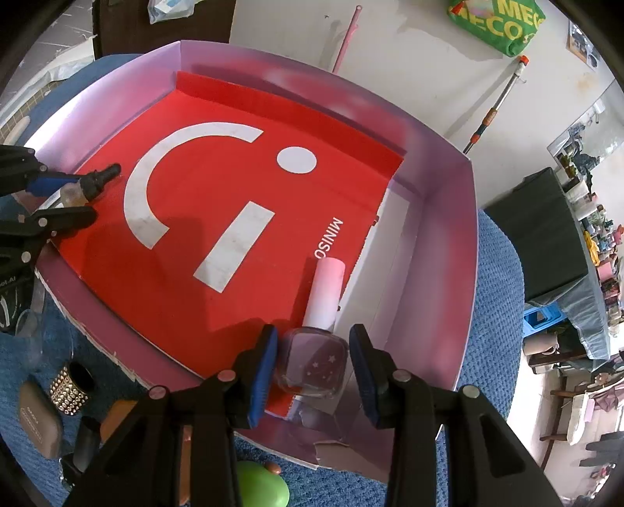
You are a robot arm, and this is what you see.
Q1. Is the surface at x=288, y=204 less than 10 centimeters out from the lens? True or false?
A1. False

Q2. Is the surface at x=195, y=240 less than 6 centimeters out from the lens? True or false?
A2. False

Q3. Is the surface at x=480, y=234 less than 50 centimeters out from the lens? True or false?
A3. True

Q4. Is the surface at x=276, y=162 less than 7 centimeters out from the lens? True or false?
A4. False

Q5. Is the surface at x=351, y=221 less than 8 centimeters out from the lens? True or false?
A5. False

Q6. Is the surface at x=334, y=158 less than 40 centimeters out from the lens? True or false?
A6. True

